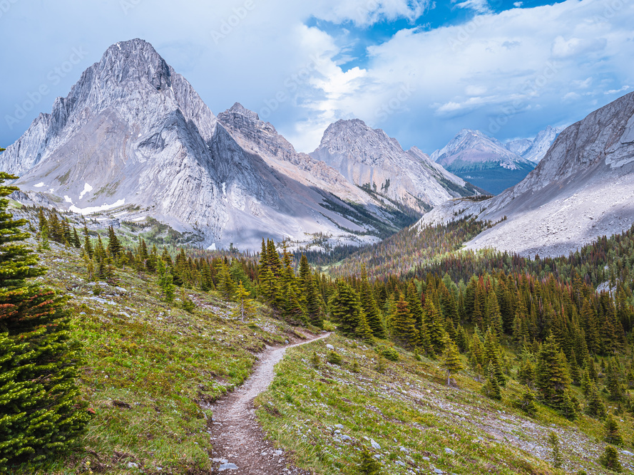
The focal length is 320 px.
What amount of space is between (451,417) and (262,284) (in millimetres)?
40699

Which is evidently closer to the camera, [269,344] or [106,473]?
[106,473]

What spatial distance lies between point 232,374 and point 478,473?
1607 centimetres

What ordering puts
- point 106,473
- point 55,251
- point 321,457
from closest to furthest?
point 106,473 < point 321,457 < point 55,251

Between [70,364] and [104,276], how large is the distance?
3159 centimetres

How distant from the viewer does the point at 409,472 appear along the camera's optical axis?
13.1 meters

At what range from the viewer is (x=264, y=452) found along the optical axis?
1286cm

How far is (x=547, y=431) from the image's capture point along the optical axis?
32313mm

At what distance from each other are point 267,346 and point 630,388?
73536 mm

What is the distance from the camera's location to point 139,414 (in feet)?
42.0

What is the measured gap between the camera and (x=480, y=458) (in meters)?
17.2

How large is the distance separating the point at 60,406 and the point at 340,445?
1043cm

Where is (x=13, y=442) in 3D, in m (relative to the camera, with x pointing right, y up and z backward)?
(-7.11, -4.85, -7.77)

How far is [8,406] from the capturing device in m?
8.29

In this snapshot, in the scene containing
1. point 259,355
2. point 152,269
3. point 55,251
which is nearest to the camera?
point 259,355

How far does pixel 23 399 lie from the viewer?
8.45 meters

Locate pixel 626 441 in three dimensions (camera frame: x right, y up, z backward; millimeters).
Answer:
(35373, -23443, -35978)

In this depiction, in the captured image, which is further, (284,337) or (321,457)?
(284,337)

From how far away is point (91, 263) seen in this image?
35.5 meters

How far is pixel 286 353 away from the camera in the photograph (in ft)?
104

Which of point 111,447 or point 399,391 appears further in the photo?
point 399,391

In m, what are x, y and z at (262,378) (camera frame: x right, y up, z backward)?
(-3.99, -10.42, -23.82)

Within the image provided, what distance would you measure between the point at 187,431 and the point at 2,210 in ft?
34.0
